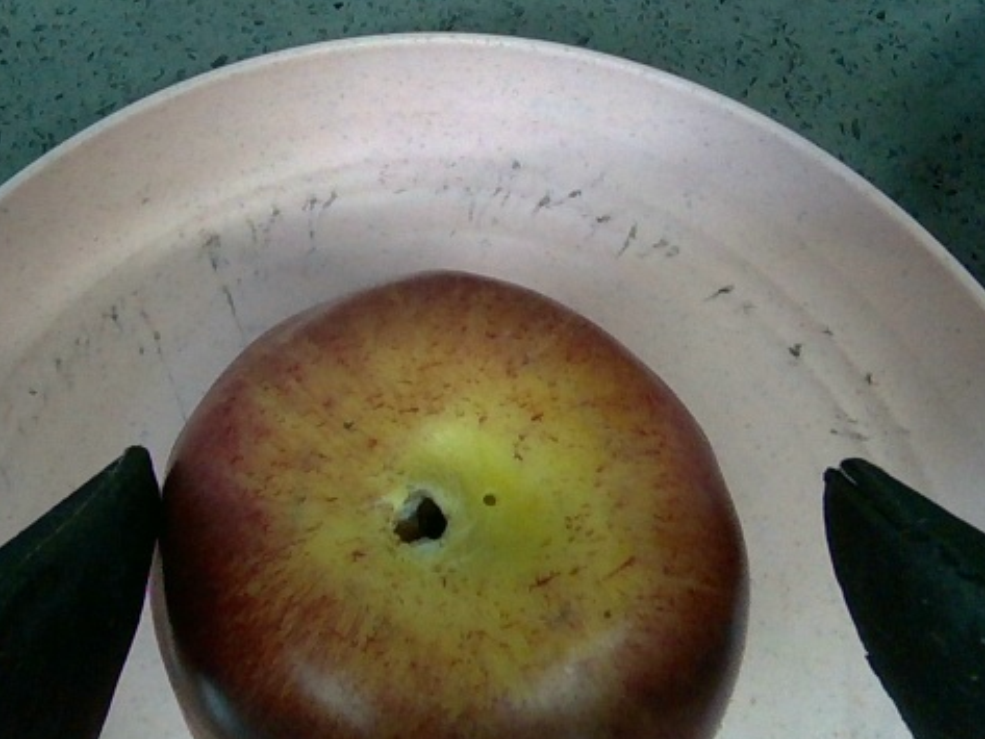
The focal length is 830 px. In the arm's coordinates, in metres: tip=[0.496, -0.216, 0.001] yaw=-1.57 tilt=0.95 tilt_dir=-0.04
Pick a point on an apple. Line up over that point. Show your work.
Apple: pixel (455, 573)
Going straight down, the gripper lands at: (481, 484)
Gap right in the image: about -0.005 m
Gap up in the image: about -0.012 m
Image right, in the arm's axes = (cos(yaw), sin(yaw)) = (cos(-1.57), sin(-1.57)) = (0.001, -1.000)
Image up, in the arm's axes = (-sin(yaw), cos(yaw)) = (1.000, 0.001)
Move = gap right * image right + gap up * image up = -0.005 * (0.001, -1.000) + (-0.012) * (1.000, 0.001) = (-0.012, 0.005) m
Target = tip + move = (0.496, -0.216) + (-0.012, 0.005) = (0.484, -0.211) m
Length of the move = sqrt((-0.012)^2 + 0.005^2) = 0.013 m
Already lined up (within 0.02 m)? 0.013 < 0.02, so yes
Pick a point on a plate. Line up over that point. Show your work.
Plate: pixel (57, 338)
Going straight down, the gripper lands at: (481, 484)
Gap right in the image: about -0.072 m
Gap up in the image: about 0.036 m
Image right, in the arm's axes = (cos(yaw), sin(yaw)) = (cos(-1.57), sin(-1.57)) = (0.001, -1.000)
Image up, in the arm's axes = (-sin(yaw), cos(yaw)) = (1.000, 0.001)
Move = gap right * image right + gap up * image up = -0.072 * (0.001, -1.000) + 0.036 * (1.000, 0.001) = (0.036, 0.072) m
Target = tip + move = (0.496, -0.216) + (0.036, 0.072) = (0.532, -0.144) m
Length of the move = sqrt(0.036^2 + 0.072^2) = 0.080 m
Already lined up (within 0.02 m)? 0.080 >= 0.02, so no
